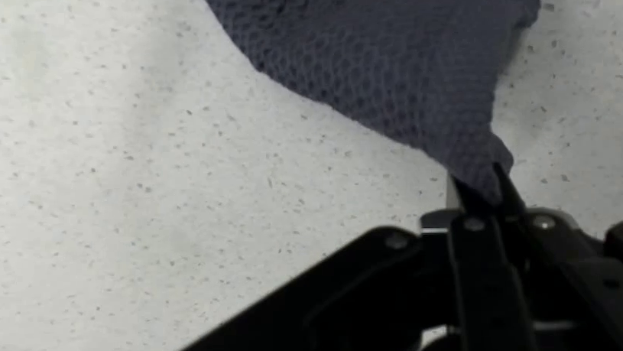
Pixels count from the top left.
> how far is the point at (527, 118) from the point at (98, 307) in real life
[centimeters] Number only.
26.3
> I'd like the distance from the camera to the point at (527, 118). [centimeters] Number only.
23.3
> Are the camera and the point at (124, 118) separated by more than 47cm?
no
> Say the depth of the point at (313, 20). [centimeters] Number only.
20.0
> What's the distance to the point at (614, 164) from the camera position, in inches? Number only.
9.5
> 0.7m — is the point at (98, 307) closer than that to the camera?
yes
